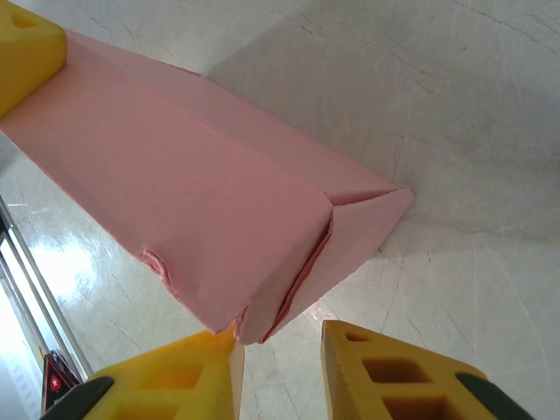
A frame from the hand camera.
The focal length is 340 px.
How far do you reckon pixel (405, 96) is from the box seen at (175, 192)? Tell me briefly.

Pixel (405, 96) and the box seen at (175, 192) sit about 12.9 cm from each other.

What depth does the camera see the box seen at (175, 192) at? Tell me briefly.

The distance from the camera to the box seen at (175, 192) is 8.9 cm.

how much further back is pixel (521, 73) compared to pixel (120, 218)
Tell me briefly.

Seen from the camera, pixel (521, 73) lies further off than pixel (120, 218) by about 5.9 cm.

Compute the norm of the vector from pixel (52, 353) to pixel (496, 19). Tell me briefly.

Measured in 3D, the distance from pixel (52, 353) to pixel (496, 19) is 43.3 cm.

